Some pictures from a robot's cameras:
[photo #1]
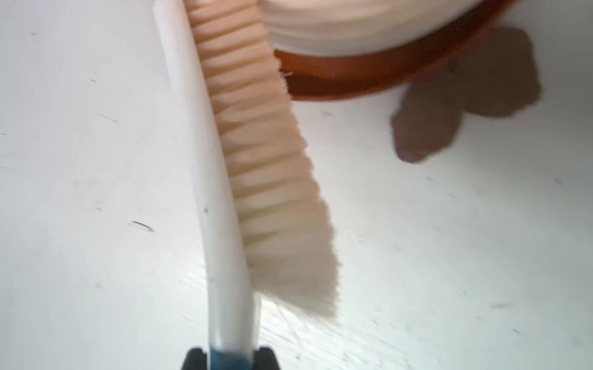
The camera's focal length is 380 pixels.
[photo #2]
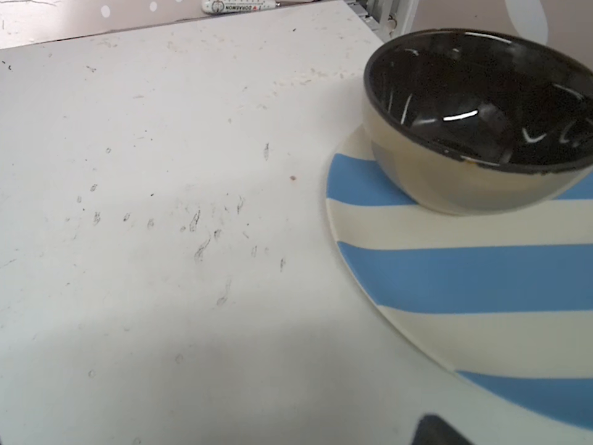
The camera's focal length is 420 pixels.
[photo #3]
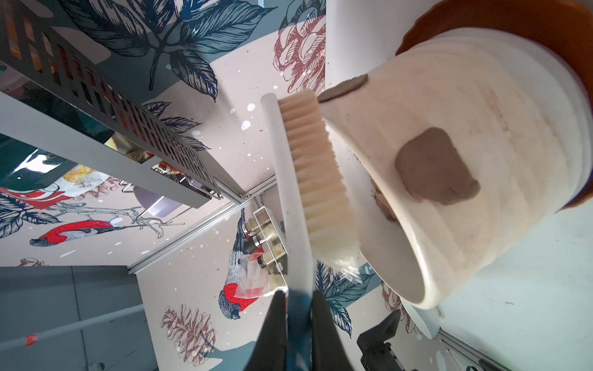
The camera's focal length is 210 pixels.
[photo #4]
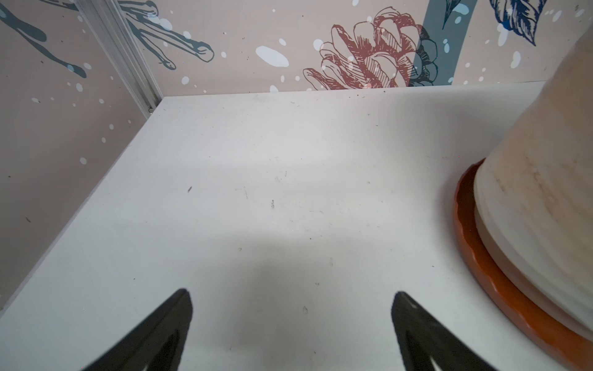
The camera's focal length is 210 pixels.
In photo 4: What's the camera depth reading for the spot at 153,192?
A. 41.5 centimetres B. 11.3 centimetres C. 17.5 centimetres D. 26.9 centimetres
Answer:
D
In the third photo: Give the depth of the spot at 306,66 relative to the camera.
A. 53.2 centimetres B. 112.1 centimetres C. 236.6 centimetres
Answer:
A
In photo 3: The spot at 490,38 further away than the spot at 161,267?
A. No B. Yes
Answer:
A
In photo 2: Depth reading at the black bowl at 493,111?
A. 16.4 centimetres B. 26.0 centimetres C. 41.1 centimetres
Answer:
B
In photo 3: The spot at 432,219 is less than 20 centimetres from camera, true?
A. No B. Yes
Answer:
B
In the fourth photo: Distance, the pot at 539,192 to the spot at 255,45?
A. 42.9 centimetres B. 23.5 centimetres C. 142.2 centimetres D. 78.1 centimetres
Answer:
A
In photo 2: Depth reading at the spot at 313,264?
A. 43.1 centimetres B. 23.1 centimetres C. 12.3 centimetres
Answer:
B
